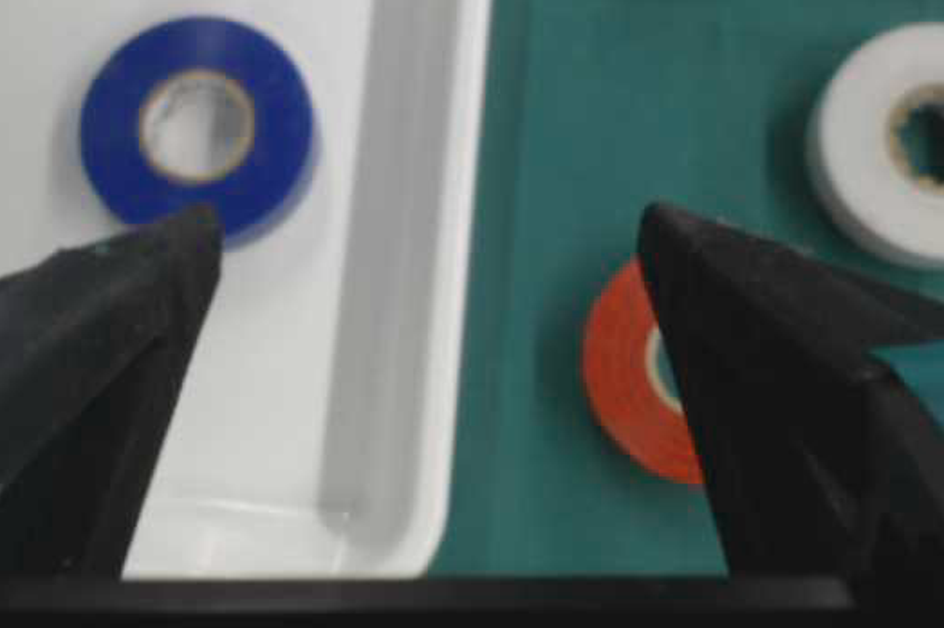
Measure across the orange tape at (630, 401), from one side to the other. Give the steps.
Physical size ≈ 5.4 cm
Edge pixels: (603, 296), (657, 473)
Size in pixels = √((657 - 603)² + (473 - 296)²) = 185 px
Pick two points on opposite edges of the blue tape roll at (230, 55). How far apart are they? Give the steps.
Physical size ≈ 7.4 cm
Edge pixels: (83, 106), (311, 144)
Size in pixels = √((311 - 83)² + (144 - 106)²) = 231 px
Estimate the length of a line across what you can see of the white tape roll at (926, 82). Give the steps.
Physical size ≈ 7.5 cm
Edge pixels: (906, 27), (906, 264)
Size in pixels = 264 - 27 = 237 px
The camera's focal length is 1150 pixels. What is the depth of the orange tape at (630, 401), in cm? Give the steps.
Distance = focal length · physical size / size in pixels = 1150 · 5.4 / 185 = 33.6 cm
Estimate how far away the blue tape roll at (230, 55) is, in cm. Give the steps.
Distance = focal length · physical size / size in pixels = 1150 · 7.4 / 231 = 36.8 cm
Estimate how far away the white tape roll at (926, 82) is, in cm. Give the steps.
Distance = focal length · physical size / size in pixels = 1150 · 7.5 / 237 = 36.4 cm
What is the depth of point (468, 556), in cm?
34.9
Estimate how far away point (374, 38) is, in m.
0.39
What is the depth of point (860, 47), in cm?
38.4
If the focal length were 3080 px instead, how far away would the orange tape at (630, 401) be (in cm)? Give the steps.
Distance = focal length · physical size / size in pixels = 3080 · 5.4 / 185 = 89.9 cm
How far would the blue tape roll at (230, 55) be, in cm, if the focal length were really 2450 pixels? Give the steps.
Distance = focal length · physical size / size in pixels = 2450 · 7.4 / 231 = 78.5 cm
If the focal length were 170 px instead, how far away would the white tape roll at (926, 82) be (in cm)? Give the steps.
Distance = focal length · physical size / size in pixels = 170 · 7.5 / 237 = 5.4 cm
